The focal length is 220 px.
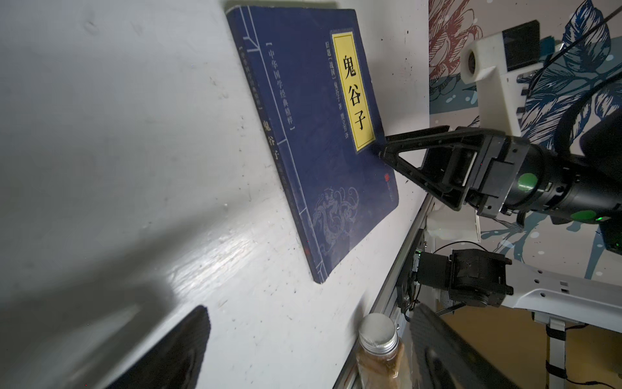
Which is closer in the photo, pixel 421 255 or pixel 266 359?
pixel 266 359

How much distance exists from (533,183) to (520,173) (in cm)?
1.5

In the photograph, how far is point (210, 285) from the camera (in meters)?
0.11

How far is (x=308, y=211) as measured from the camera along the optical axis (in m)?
0.16

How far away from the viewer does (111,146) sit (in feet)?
0.26

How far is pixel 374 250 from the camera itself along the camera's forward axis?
0.29 meters

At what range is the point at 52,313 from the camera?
7.1 cm

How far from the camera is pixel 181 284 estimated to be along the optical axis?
0.10 metres

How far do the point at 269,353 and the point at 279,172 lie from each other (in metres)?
0.12

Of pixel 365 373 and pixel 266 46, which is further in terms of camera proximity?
pixel 365 373

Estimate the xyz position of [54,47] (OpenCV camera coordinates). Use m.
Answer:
(-0.080, -0.041, 0.068)

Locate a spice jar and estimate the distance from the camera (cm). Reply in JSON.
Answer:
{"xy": [378, 344], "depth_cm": 23.6}

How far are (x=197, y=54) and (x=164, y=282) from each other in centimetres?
9.8

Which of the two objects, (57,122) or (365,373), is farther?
(365,373)

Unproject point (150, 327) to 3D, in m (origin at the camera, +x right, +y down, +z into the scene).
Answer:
(-0.068, 0.055, 0.093)

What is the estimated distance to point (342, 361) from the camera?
0.24m

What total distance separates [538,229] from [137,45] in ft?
2.76

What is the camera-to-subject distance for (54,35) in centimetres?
6.8
